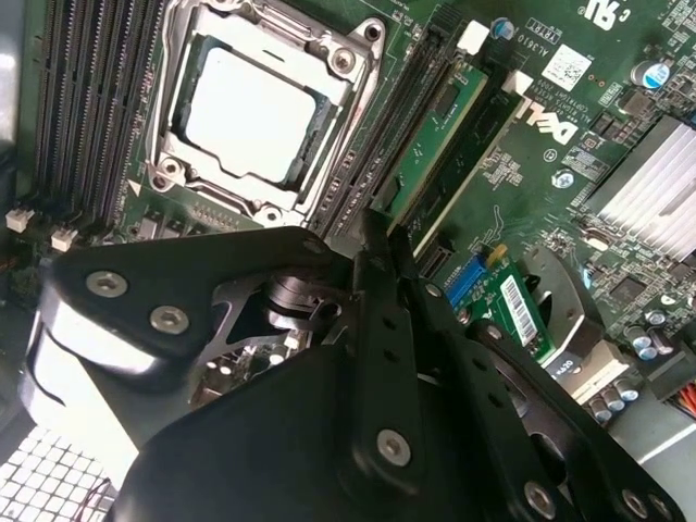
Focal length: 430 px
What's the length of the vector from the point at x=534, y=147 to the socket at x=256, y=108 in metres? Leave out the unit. 0.108
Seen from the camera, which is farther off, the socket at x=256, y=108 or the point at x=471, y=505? socket at x=256, y=108
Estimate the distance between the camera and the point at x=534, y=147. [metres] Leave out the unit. 0.167
